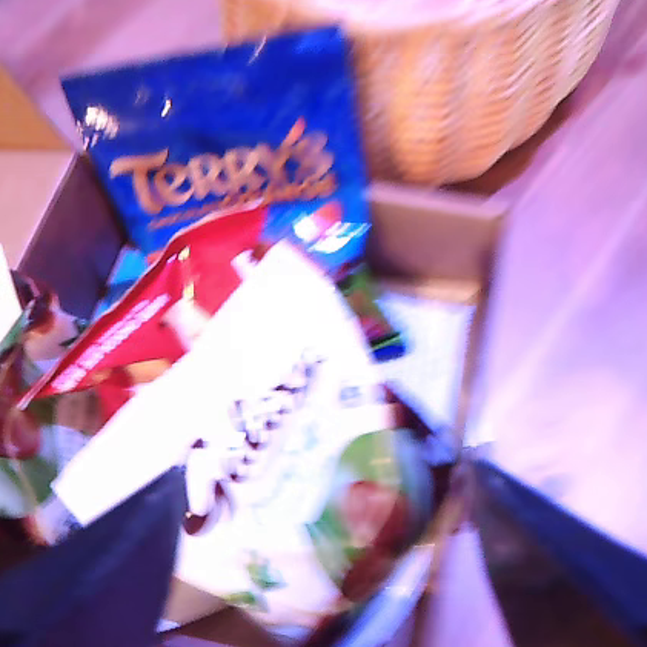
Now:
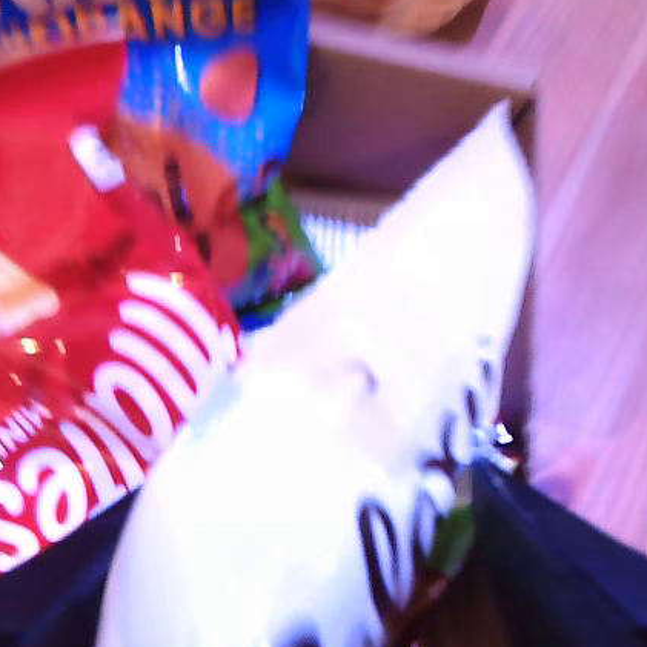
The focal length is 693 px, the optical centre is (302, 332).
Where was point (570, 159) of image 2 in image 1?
[591, 255]
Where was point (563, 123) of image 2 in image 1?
[588, 230]
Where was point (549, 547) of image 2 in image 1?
on the gripper
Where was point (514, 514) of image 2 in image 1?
on the gripper
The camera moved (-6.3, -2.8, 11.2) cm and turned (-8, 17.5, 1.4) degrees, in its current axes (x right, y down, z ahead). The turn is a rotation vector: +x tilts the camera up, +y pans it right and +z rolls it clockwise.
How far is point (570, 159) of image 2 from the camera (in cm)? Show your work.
Match in image 1: (591, 255)
Lens distortion: small
Without the rotation = (591, 255) rotated by (8, -17.5, -1.4) degrees = (365, 159)
Disparity in x = 365 − 570 = -205 px
Pixels from centre = 365 − 302 = 63 px
Depth = (focal length × move right − pixels from centre × move ahead) / disparity = (693 × (-6.3) − 63 × 11.2) / (-205) = (-4365.9 − 705.6) / (-205) = -5071.5 / (-205) = 24.7 cm
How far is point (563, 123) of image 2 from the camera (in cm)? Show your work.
Match in image 1: (588, 230)
Lens distortion: small
Without the rotation = (588, 230) rotated by (8, -17.5, -1.4) degrees = (363, 135)
Disparity in x = 363 − 563 = -200 px
Pixels from centre = 363 − 302 = 61 px
Depth = (focal length × move right − pixels from centre × move ahead) / disparity = (693 × (-6.3) − 61 × 11.2) / (-200) = (-4365.9 − 683.2) / (-200) = -5049.1 / (-200) = 25.2 cm
